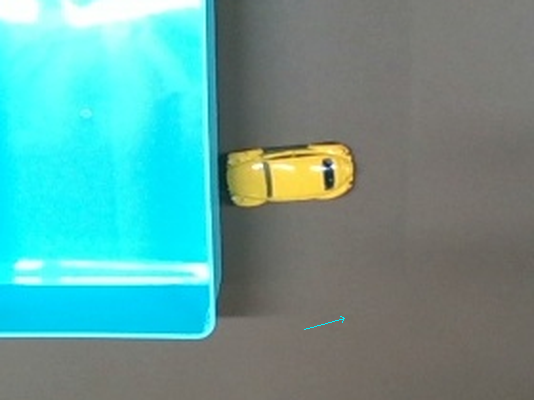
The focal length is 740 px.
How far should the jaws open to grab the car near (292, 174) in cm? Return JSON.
{"estimate_cm": 4.5}

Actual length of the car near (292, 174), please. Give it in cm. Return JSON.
{"estimate_cm": 11.0}

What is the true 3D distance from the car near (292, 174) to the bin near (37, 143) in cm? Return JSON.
{"estimate_cm": 22.4}

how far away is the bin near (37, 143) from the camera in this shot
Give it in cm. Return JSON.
{"estimate_cm": 63.3}

